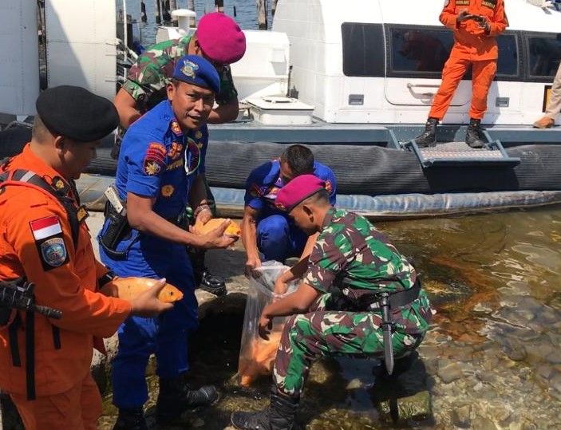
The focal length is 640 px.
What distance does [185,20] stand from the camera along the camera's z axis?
26.0ft

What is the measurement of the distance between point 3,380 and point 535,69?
6.74 meters

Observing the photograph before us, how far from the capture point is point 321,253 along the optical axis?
2.99 meters

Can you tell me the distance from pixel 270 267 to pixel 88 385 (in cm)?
153

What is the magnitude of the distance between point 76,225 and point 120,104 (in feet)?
5.92

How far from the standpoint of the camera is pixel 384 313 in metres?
3.07

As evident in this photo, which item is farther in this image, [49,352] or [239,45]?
[239,45]

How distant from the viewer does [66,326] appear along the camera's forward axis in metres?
2.07

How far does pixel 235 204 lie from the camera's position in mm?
6234

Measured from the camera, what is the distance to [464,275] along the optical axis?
5.27 meters

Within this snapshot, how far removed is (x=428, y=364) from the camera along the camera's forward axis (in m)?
3.92

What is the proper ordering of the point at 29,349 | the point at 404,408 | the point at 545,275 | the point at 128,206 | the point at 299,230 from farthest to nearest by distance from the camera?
the point at 545,275 → the point at 299,230 → the point at 404,408 → the point at 128,206 → the point at 29,349

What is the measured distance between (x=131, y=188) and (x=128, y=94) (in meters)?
1.19

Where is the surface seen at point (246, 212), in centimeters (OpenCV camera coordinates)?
(-23, -2, 427)

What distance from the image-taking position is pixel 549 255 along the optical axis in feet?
18.8

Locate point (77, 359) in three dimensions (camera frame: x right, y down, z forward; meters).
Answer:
(-0.68, 0.49, 2.16)

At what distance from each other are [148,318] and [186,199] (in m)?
0.61

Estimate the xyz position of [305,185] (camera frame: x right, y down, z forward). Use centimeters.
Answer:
(12, -14, 301)

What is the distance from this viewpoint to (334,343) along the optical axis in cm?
311

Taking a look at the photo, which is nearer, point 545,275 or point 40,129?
point 40,129

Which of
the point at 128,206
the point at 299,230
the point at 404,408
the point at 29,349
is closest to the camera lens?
the point at 29,349

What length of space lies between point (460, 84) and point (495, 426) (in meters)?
4.47

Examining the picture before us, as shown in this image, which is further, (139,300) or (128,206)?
(128,206)
